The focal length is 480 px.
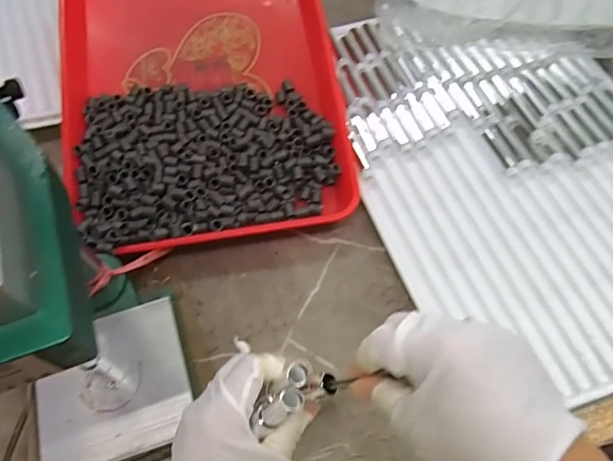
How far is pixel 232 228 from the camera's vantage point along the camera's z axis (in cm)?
47.8

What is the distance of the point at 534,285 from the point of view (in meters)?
0.46

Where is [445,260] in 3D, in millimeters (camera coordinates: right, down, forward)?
(132, 29, 469)

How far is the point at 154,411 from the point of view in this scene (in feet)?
1.19

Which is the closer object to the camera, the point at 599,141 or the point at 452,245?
the point at 452,245

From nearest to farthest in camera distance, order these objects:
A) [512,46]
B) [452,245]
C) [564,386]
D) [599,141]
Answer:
[564,386], [452,245], [599,141], [512,46]

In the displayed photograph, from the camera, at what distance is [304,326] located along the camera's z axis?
0.45m

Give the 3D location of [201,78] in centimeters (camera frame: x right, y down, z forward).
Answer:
(-12.3, -17.7, 55.6)

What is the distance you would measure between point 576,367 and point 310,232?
0.27 m

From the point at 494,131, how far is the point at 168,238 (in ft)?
1.20

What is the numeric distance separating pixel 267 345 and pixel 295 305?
48mm

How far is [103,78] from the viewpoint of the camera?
557 mm

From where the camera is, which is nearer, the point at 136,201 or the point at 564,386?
the point at 564,386

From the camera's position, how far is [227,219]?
0.48 m

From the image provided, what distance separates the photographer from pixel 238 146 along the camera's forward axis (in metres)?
0.52

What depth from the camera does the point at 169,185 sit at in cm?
49.3

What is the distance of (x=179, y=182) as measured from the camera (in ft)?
1.63

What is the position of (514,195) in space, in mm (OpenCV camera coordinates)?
(211, -35, 505)

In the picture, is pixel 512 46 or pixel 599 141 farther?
pixel 512 46

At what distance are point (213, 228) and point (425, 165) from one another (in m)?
0.24

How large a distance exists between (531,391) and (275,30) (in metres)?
0.49

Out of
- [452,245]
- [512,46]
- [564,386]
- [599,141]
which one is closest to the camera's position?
[564,386]

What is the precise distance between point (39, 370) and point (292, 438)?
0.17 meters
